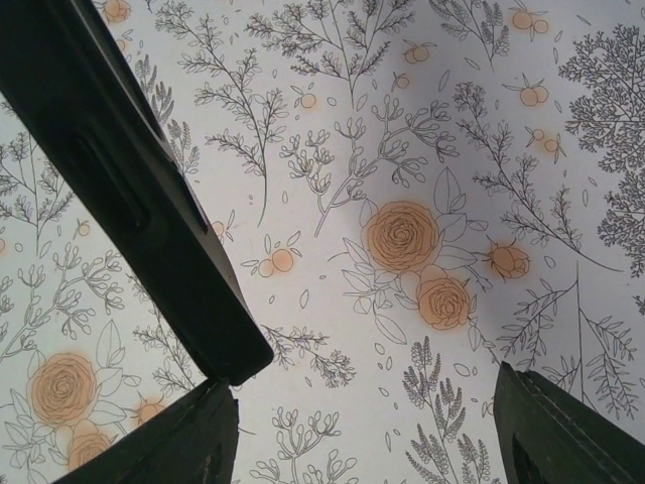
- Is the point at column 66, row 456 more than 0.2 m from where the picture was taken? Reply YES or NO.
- YES
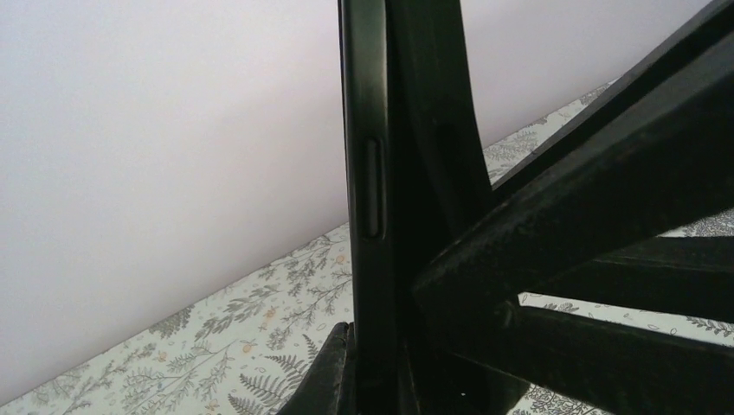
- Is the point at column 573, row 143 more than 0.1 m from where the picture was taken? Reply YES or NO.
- NO
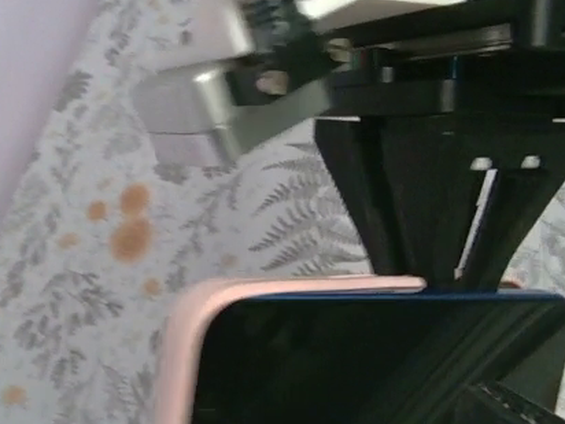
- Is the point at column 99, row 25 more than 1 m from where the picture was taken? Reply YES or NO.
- NO
